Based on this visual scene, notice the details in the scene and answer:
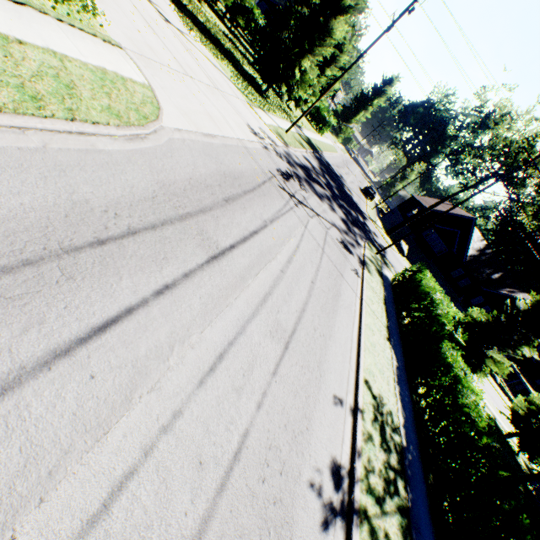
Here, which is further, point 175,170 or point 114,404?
point 175,170

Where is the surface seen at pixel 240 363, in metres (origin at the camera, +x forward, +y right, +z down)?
(5.06, -0.56, 1.75)

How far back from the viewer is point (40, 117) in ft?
14.9

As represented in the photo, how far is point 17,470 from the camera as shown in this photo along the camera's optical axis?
2430 millimetres

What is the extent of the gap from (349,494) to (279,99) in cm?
3287

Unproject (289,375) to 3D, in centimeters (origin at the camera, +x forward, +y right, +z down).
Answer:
(596, 44, 232)

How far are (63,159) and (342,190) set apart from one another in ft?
86.1

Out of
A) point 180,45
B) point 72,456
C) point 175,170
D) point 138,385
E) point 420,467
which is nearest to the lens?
point 72,456

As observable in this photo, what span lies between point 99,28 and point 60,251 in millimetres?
8344

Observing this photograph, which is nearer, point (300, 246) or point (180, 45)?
point (300, 246)

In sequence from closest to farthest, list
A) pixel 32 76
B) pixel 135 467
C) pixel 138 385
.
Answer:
pixel 135 467, pixel 138 385, pixel 32 76

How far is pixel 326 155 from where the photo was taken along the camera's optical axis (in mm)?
34344

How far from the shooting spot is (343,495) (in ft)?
17.2

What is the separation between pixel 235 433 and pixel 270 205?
8046 mm

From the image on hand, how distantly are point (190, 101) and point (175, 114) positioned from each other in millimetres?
1900

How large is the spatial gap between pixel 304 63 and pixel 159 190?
21532mm

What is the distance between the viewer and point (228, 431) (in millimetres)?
4148

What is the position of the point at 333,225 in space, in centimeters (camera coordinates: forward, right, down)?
(1656, 391, -272)

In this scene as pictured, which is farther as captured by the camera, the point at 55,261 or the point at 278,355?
the point at 278,355

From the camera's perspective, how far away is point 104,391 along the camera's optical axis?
3.24 m

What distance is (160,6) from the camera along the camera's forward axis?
46.1 ft

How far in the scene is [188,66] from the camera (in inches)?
480

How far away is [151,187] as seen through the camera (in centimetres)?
587
